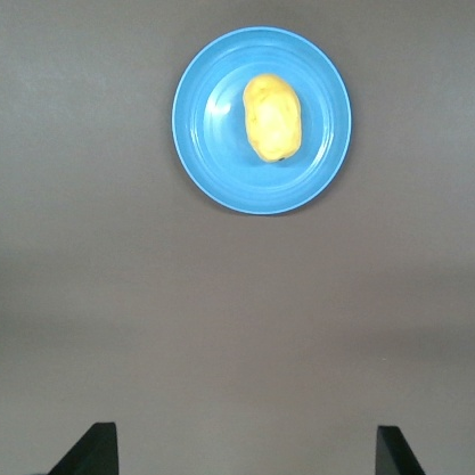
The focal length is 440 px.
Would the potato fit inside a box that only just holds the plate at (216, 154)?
yes
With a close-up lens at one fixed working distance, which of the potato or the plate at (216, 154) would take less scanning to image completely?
the potato
